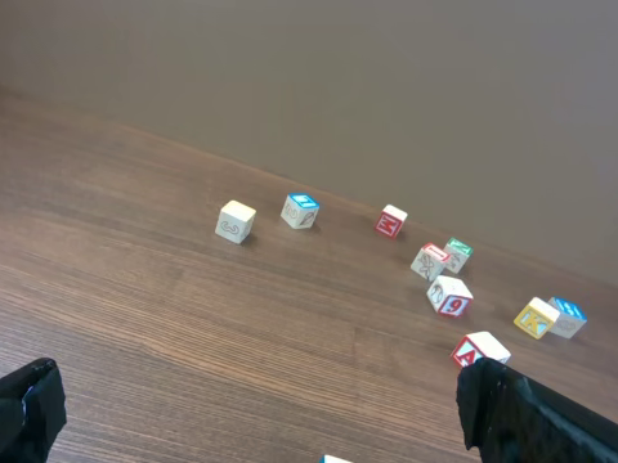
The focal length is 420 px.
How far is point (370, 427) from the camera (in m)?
0.294
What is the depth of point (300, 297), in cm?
39.6
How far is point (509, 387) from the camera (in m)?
0.081
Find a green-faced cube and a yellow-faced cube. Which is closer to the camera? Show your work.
Green-faced cube: at (457, 250), depth ≈ 52.0 cm
Yellow-faced cube: at (534, 320), depth ≈ 45.3 cm
Compare the depths: 45.3 < 52.0
Closer: yellow-faced cube
